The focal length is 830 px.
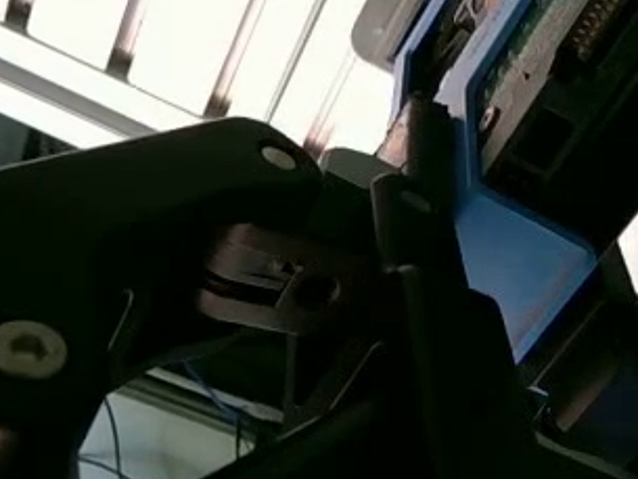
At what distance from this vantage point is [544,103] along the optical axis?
0.394ft

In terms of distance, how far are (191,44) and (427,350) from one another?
0.858ft

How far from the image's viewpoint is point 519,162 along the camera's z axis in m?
0.126

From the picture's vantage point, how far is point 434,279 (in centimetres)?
9.4

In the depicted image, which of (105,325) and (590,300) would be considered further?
(590,300)

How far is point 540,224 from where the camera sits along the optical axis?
125 mm

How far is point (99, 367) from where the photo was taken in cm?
7.5

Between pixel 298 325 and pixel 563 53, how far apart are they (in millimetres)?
55

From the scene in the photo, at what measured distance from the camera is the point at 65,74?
338 millimetres

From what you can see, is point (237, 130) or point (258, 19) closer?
point (237, 130)

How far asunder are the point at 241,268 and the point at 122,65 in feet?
0.805

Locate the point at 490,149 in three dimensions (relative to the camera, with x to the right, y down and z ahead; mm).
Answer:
(28, -14, 131)

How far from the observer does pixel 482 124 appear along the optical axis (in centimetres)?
14.0

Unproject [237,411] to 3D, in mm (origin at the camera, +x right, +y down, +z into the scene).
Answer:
(-114, 247, 1214)

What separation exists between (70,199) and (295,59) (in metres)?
0.236

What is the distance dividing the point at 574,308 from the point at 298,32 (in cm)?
20.7

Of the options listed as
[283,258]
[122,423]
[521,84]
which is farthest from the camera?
[122,423]

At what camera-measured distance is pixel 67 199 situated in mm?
92

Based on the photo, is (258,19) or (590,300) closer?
(590,300)

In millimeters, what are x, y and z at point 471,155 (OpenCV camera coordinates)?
(25, -14, 134)

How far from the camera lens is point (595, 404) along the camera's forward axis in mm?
116

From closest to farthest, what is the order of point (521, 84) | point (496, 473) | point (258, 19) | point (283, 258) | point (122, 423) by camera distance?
point (496, 473), point (283, 258), point (521, 84), point (258, 19), point (122, 423)
